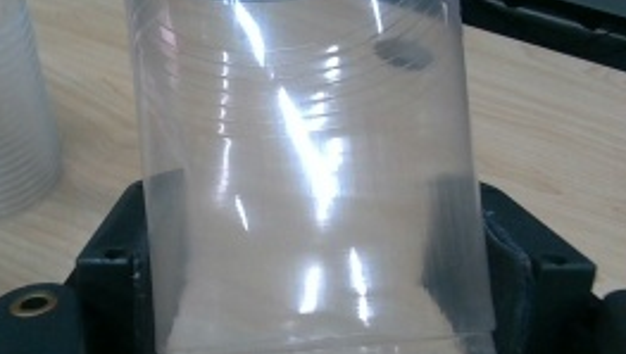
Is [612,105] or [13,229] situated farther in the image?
[612,105]

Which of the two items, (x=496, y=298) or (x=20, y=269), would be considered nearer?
(x=496, y=298)

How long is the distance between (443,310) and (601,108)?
383 mm

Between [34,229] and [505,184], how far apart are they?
25.9 centimetres

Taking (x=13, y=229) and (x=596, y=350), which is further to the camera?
(x=13, y=229)

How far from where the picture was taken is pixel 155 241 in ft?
0.24

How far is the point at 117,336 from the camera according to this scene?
7.1 centimetres

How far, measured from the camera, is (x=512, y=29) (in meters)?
1.92

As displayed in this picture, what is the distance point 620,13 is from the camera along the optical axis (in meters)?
1.54

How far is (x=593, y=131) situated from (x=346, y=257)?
35.7 cm

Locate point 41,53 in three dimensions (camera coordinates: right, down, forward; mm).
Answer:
(-188, -86, 341)

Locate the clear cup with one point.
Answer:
(301, 143)

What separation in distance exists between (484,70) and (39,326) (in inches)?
15.96

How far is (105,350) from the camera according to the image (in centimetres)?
7.2

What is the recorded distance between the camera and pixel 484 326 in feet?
0.26

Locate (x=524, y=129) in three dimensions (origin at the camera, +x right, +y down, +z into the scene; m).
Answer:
(0.140, -0.031, 0.363)

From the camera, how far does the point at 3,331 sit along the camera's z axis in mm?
61

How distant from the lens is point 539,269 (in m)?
0.08
